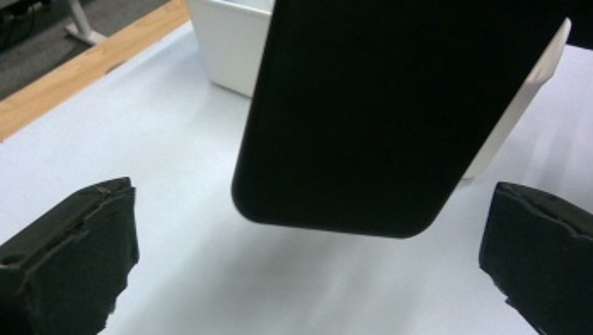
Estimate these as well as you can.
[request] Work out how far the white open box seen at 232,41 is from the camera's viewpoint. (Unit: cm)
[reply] 30.9
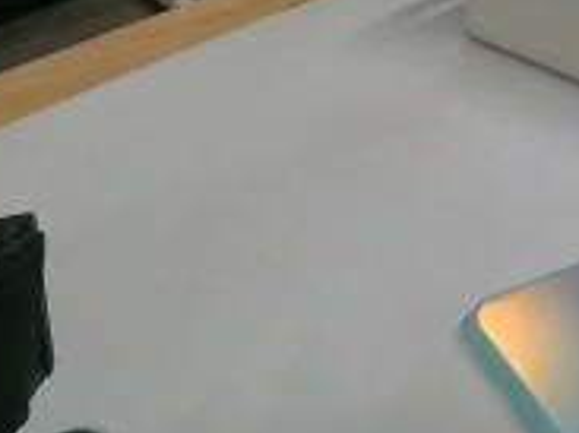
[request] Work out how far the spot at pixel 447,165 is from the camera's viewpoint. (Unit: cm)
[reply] 33.5
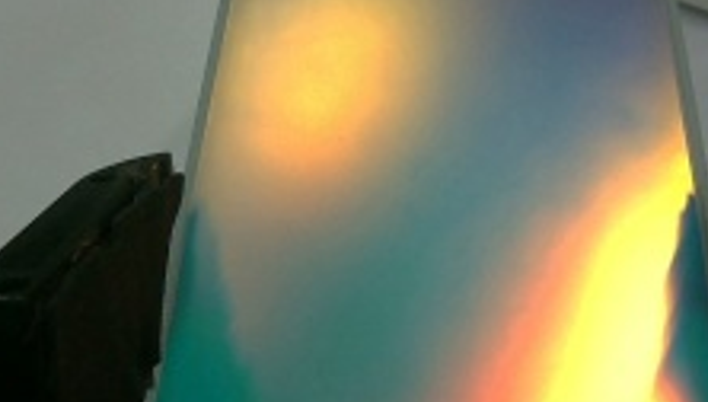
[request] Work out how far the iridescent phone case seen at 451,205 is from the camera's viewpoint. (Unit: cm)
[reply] 8.2
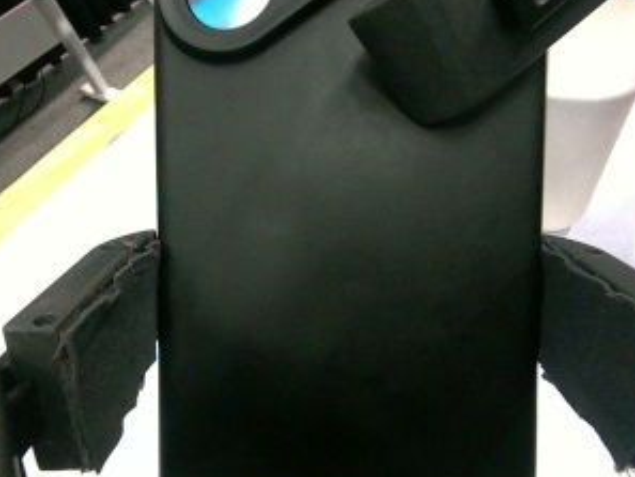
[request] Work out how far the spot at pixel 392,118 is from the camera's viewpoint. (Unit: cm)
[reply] 8.5
